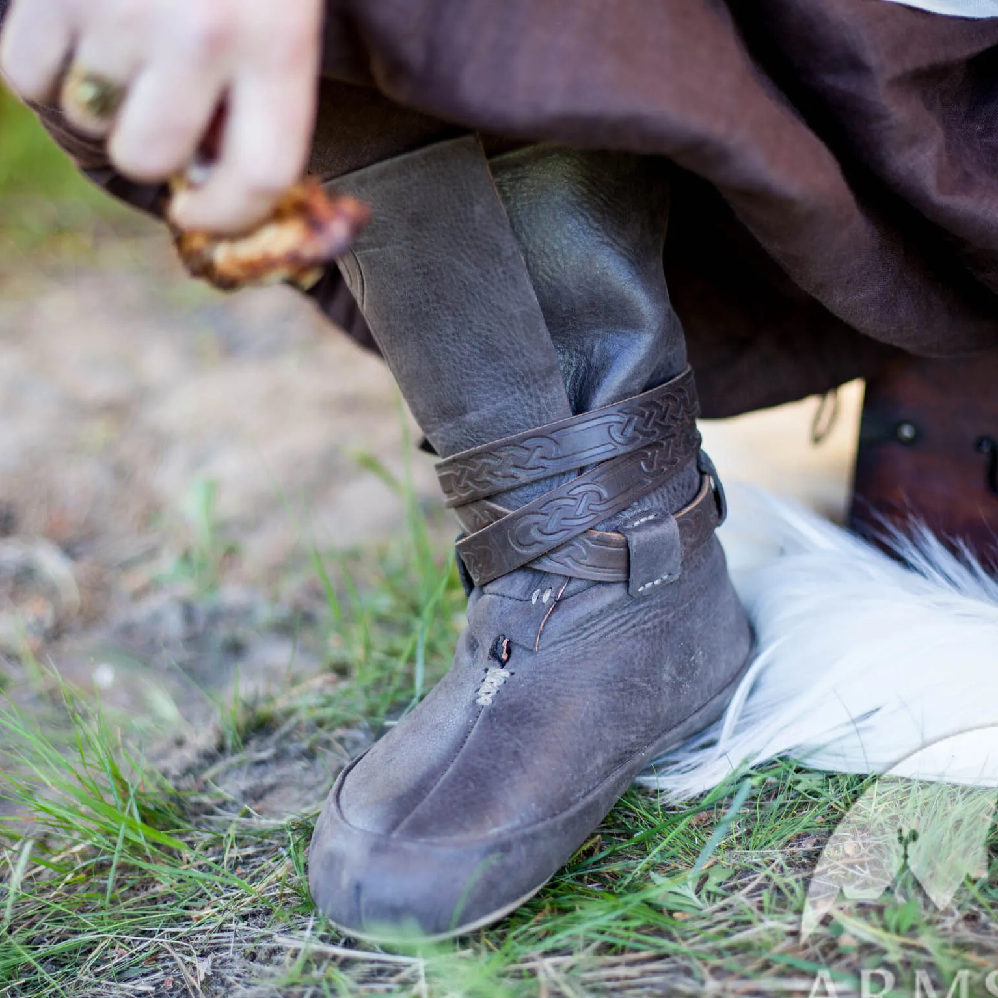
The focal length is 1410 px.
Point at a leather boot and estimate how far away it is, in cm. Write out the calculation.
Position in the image: (540, 531)
Edge pixels: (509, 912), (559, 150)
Apparent span = √((559 − 509)² + (912 − 150)²) = 764 px
Physical span ≈ 35.5 cm
Distance = focal length × physical span ÷ apparent span = 1410 × 35.5 ÷ 764 = 65.5 cm
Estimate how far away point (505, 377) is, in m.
0.655
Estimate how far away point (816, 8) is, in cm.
59.4
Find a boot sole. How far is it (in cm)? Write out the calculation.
Position in the image: (645, 759)
Edge pixels: (376, 946), (751, 665)
Apparent span = √((751 − 376)² + (946 − 665)²) = 469 px
Physical span ≈ 23.7 cm
Distance = focal length × physical span ÷ apparent span = 1410 × 23.7 ÷ 469 = 71.3 cm
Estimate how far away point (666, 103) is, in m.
0.548
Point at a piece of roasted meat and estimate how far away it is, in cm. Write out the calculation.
Position in the image: (278, 242)
Edge pixels: (185, 267), (368, 214)
Apparent span = √((368 − 185)² + (267 − 214)²) = 191 px
Physical span ≈ 7.1 cm
Distance = focal length × physical span ÷ apparent span = 1410 × 7.1 ÷ 191 = 52.4 cm
